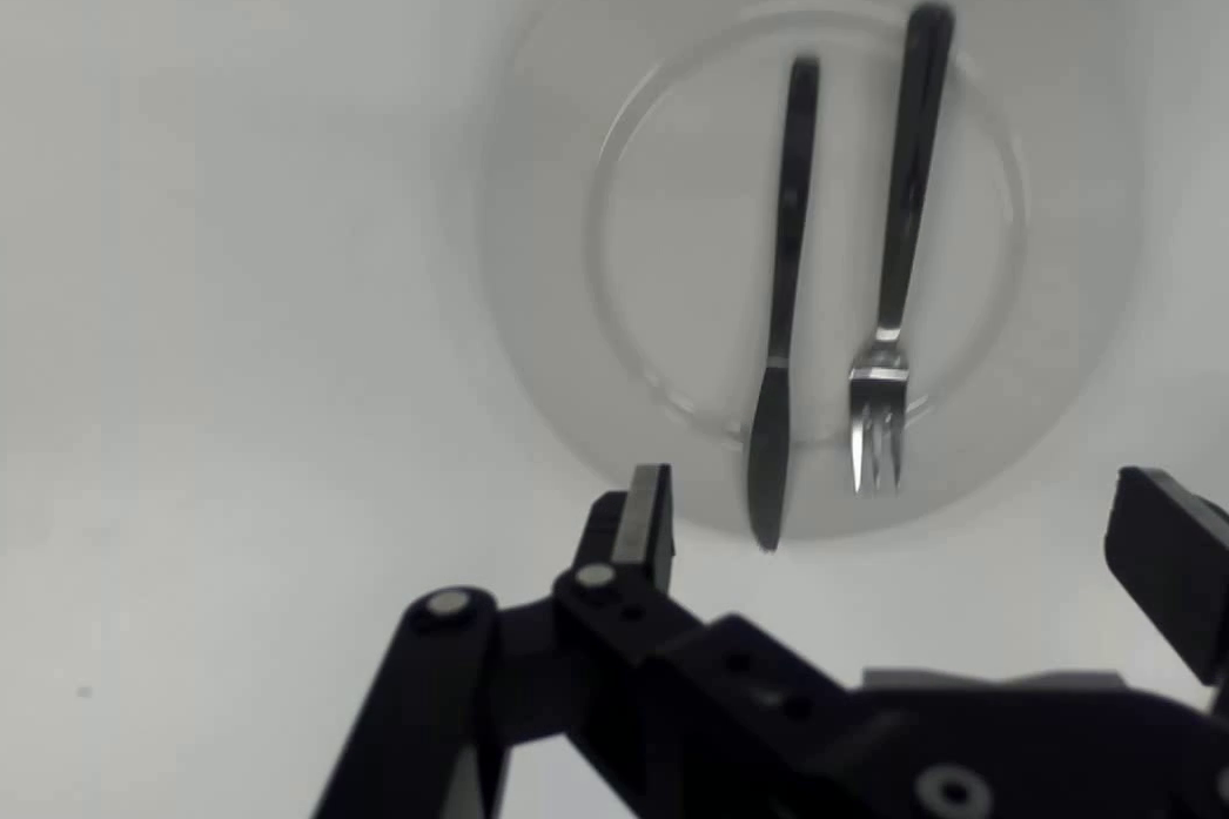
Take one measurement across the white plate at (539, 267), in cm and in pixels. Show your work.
Physical size ≈ 25.9 cm
Edge pixels: (483, 267), (1137, 259)
Size in the image = √((1137 − 483)² + (267 − 259)²) = 654 px
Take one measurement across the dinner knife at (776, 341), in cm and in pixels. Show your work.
Physical size ≈ 21.3 cm
Edge pixels: (760, 546), (800, 57)
Size in the image = √((800 − 760)² + (546 − 57)²) = 491 px
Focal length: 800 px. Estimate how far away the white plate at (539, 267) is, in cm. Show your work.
Depth = focal length × physical size / size in the image = 800 × 25.9 / 654 = 31.7 cm
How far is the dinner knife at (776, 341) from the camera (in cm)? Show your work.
Depth = focal length × physical size / size in the image = 800 × 21.3 / 491 = 34.7 cm
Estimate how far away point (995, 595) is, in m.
0.41
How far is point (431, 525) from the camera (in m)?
0.40
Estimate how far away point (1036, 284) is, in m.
0.33
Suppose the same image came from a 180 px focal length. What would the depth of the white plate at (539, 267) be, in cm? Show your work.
Depth = focal length × physical size / size in the image = 180 × 25.9 / 654 = 7.1 cm
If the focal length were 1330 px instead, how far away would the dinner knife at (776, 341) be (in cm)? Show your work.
Depth = focal length × physical size / size in the image = 1330 × 21.3 / 491 = 57.7 cm
